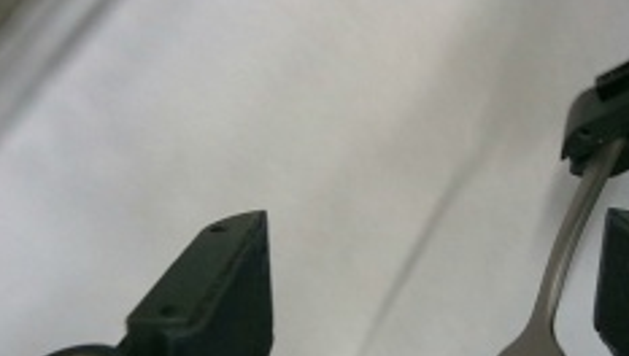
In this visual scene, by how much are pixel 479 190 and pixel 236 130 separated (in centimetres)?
8.9

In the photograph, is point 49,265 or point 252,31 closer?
point 49,265

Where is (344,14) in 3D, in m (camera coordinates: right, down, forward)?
(0.012, -0.062, 0.229)

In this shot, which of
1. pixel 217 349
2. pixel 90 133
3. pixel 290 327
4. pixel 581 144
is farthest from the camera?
pixel 90 133

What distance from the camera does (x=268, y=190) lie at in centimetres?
20.7

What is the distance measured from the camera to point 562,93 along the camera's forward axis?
0.218m

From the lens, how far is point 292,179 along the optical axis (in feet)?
0.682

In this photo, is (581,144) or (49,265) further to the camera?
(49,265)

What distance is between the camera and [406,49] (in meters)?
0.224

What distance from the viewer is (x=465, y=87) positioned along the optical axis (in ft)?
0.719

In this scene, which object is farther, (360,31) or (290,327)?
(360,31)

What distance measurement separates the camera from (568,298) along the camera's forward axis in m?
0.194

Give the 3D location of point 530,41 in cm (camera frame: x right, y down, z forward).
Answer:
(8.5, -5.4, 22.5)

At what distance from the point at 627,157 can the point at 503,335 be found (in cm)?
7.1

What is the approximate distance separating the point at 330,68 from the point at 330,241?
66 millimetres

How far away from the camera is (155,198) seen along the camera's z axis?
20.6cm

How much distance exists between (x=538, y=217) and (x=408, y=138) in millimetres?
55

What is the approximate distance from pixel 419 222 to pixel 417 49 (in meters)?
0.068

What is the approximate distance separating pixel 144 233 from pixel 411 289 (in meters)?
0.091

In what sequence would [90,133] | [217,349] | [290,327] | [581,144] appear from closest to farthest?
[217,349]
[581,144]
[290,327]
[90,133]

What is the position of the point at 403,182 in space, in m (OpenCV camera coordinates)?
(0.032, 0.002, 0.207)

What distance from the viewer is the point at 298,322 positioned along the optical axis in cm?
19.2

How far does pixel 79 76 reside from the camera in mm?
221
